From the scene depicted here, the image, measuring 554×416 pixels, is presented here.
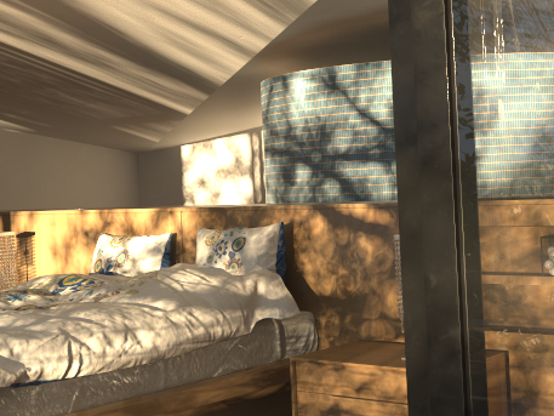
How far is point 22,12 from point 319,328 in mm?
2473

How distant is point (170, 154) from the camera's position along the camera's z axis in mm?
11369

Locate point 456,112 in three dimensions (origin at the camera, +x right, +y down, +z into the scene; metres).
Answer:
(0.22, -0.11, 1.27)

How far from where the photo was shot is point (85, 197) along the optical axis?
11164mm

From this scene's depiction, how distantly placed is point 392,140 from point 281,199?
0.96m

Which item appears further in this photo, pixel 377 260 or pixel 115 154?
pixel 115 154

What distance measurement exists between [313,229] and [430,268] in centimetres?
389

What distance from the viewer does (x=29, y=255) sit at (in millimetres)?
6720

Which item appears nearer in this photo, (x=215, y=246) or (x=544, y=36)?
(x=544, y=36)

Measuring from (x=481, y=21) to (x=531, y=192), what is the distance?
210 mm

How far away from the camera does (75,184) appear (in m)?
11.1

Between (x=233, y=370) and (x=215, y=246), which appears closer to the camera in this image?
(x=233, y=370)

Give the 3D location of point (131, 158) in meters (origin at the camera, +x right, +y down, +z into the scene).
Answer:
(-1.56, -0.54, 11.63)

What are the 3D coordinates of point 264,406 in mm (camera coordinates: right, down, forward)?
(-53, 892, 4888)

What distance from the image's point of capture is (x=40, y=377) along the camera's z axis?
13.0 ft

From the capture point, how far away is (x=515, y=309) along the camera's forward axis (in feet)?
4.05

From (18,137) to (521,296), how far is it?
9.79m

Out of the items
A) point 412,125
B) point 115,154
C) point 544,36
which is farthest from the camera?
point 115,154

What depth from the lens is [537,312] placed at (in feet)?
3.98

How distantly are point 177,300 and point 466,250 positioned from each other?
3.47 m

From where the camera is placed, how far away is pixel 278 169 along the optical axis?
21.6ft

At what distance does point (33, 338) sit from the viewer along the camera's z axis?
159 inches

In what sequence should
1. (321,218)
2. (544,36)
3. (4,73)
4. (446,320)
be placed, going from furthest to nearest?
1. (4,73)
2. (321,218)
3. (446,320)
4. (544,36)
